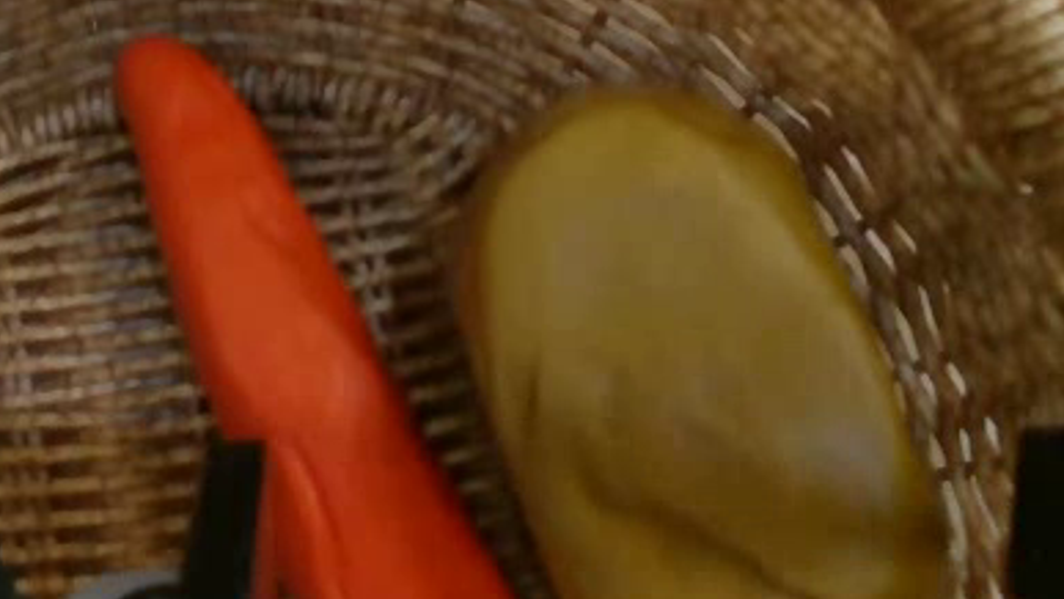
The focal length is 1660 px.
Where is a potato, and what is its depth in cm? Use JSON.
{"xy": [721, 479], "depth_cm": 19.9}
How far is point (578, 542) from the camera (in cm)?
20.6
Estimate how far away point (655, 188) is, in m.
0.21
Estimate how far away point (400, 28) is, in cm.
26.6
